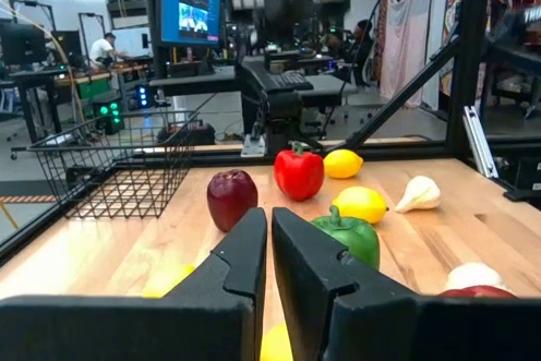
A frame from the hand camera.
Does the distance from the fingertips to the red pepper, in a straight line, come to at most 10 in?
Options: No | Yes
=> No
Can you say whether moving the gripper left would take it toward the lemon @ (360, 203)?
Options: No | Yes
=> No
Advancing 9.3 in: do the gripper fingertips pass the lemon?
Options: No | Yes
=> No
